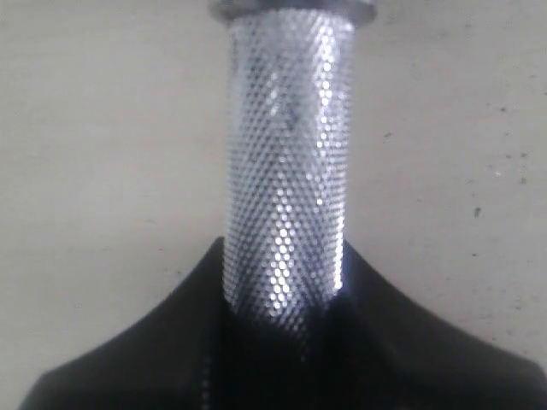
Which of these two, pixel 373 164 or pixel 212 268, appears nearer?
pixel 212 268

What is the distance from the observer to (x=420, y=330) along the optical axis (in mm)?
71

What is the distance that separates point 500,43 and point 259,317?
10.1 centimetres

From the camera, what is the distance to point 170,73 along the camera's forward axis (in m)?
0.136

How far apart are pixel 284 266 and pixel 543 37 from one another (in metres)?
0.099

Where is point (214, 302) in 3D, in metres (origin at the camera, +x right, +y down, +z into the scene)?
(-0.011, 0.023, 0.084)

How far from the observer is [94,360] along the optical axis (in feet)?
0.198

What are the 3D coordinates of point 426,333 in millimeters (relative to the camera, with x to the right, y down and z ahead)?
(25, 24, 70)

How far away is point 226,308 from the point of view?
9.0 centimetres

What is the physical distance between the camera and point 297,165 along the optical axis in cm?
8.2

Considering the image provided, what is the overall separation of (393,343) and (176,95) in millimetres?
101

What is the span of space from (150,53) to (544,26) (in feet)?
0.381

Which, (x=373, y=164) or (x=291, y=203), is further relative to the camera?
(x=373, y=164)

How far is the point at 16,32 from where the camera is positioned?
0.141 meters

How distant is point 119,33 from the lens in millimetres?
137

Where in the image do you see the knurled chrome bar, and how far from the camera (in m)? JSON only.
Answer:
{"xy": [289, 171], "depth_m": 0.082}

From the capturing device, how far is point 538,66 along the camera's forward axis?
4.70 inches

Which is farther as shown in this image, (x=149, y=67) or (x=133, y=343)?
(x=149, y=67)
